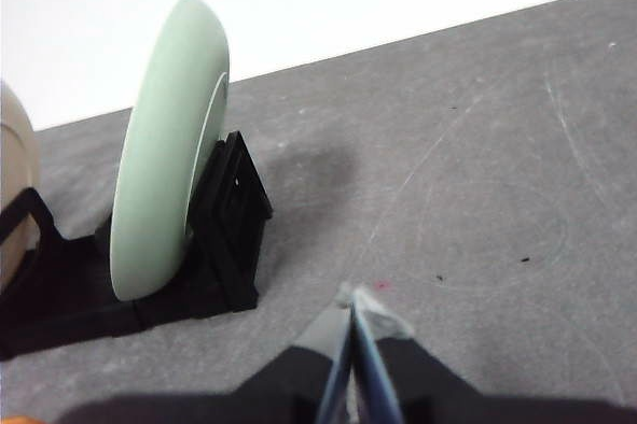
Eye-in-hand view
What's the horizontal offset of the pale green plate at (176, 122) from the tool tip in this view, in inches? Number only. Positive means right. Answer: -3
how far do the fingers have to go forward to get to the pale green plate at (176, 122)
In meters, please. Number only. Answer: 0.12
